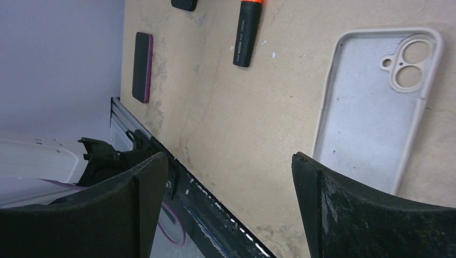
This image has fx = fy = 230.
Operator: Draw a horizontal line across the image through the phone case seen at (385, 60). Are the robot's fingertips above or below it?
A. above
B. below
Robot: B
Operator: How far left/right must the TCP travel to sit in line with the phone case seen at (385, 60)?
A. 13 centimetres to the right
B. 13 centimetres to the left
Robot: A
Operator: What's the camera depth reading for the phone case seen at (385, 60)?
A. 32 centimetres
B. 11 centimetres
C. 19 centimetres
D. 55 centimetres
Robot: C
